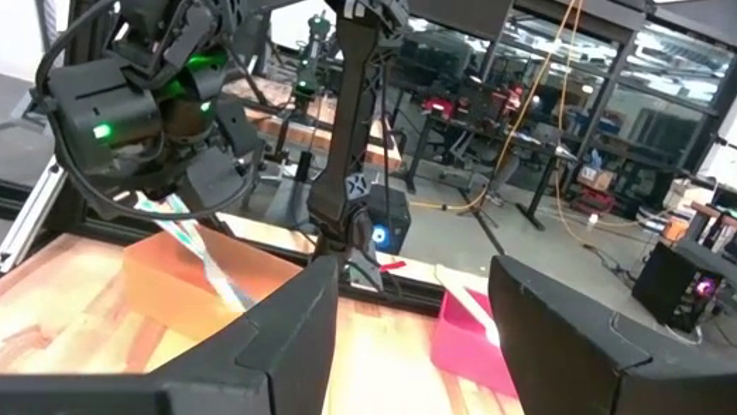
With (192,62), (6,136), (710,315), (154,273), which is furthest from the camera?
(710,315)

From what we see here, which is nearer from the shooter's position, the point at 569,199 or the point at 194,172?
the point at 194,172

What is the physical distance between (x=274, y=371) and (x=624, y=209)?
5575 millimetres

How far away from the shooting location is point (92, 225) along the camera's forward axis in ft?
2.083

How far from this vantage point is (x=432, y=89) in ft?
13.780

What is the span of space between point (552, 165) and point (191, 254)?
4424 mm

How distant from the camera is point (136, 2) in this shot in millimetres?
341

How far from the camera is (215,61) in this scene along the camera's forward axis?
39.0cm

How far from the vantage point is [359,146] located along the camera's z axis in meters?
0.602

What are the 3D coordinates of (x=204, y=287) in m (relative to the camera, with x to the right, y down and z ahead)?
(-0.196, 0.095, 0.552)

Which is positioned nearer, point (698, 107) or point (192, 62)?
point (192, 62)

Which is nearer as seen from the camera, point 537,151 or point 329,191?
point 329,191

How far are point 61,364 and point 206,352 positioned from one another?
0.466 meters

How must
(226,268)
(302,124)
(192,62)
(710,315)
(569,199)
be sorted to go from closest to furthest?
(192,62) < (226,268) < (302,124) < (710,315) < (569,199)

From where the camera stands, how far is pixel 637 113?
14.783 feet

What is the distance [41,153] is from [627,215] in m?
5.307

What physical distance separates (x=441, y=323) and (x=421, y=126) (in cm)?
390.7

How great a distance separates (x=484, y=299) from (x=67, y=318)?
534 mm

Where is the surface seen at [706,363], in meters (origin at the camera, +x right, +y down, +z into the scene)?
(0.045, 0.021, 0.060)

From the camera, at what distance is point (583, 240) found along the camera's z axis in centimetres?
441.8

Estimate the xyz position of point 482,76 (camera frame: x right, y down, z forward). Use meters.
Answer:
(1.066, -1.224, 4.228)

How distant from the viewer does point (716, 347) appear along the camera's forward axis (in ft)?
9.652

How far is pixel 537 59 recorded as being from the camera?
4227 millimetres
